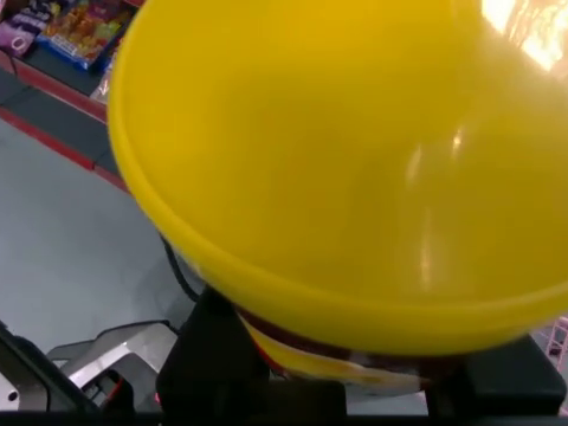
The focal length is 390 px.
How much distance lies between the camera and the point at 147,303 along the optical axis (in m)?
1.130

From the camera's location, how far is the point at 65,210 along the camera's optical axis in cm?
126.7

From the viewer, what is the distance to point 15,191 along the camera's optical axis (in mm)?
1314

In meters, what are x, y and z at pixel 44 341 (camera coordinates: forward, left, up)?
(1.148, 0.688, -0.370)

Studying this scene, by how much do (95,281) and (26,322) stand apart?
22.7cm

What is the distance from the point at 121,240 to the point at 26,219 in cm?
33.9

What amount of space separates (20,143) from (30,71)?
582mm

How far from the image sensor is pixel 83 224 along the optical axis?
4.079 ft

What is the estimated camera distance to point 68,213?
1261 millimetres

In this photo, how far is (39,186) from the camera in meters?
1.307

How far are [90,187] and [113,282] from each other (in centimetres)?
33.0

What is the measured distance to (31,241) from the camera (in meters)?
1.250

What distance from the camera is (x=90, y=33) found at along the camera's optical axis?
86.3cm

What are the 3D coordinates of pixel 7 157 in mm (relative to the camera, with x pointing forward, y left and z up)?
(1361, 936, 187)

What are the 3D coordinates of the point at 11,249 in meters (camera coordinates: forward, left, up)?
(1.251, 0.850, -0.113)

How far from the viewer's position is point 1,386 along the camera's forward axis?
1.220 ft
